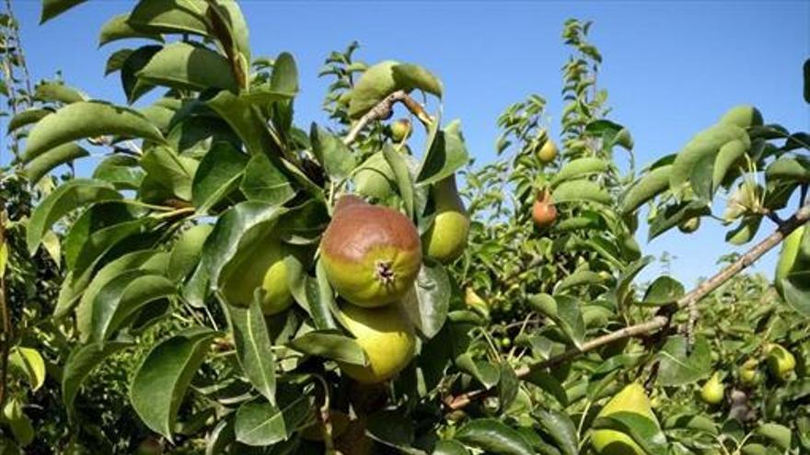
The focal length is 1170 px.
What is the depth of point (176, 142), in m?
0.81
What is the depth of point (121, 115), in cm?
80.2
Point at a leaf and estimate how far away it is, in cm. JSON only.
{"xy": [84, 129], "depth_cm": 81.1}
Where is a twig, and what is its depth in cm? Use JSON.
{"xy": [387, 112], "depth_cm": 84.0}
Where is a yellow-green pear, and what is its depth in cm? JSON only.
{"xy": [447, 223], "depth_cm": 83.3}
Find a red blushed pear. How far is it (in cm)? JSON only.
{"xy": [370, 253], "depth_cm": 74.0}
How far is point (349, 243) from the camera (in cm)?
75.0
